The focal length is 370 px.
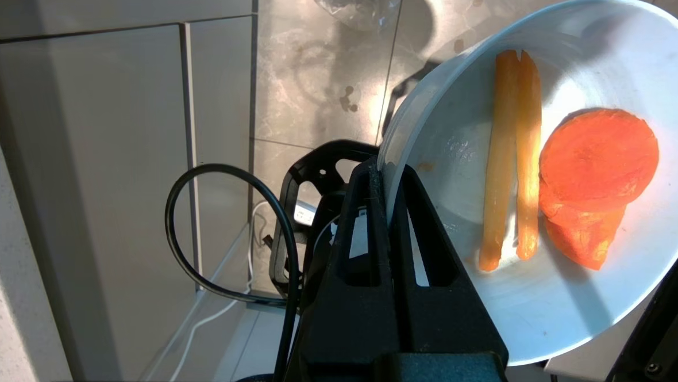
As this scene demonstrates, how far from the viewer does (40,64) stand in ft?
1.23

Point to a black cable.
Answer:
(224,232)

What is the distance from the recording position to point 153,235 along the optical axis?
64.5 centimetres

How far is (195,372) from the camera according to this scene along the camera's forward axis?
0.93m

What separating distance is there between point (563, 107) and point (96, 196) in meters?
0.52

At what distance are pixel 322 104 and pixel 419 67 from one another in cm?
28.8

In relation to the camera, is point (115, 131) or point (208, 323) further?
point (208, 323)

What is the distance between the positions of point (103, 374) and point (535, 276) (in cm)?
61.7

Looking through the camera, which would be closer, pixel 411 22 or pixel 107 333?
pixel 107 333

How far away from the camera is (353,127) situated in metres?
1.10

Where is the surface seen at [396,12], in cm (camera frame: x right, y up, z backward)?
(14.6, 44.9, -94.2)

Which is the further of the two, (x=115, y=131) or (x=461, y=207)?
(x=115, y=131)

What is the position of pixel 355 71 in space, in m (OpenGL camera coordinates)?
(0.045, 0.326, -1.025)

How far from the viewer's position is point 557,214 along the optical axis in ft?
0.66

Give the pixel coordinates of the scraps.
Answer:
(501,155)

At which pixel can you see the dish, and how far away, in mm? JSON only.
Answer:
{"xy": [585, 301], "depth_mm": 195}

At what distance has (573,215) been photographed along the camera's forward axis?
0.20 meters

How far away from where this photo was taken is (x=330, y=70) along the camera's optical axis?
1033mm

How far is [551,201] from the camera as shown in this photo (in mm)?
199

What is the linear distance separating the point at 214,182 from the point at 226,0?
1.249 ft
